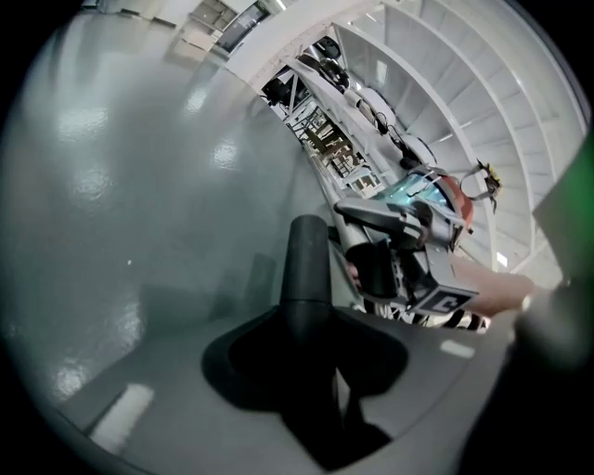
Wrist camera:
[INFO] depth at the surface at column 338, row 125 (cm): 99.0
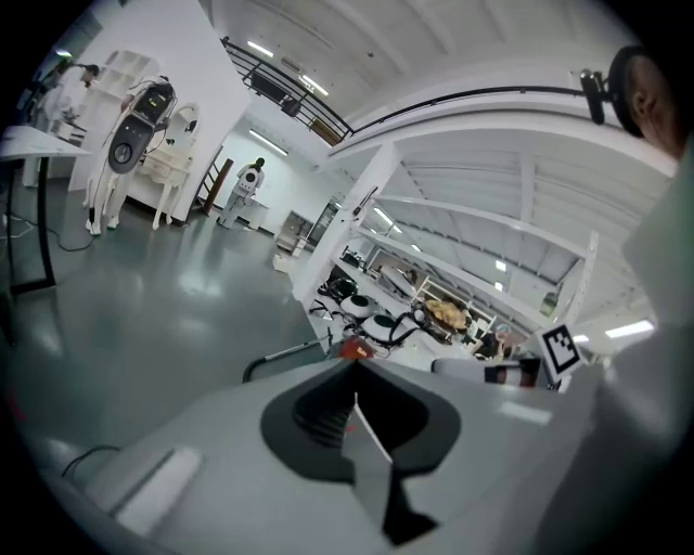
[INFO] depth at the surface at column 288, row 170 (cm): 412.0
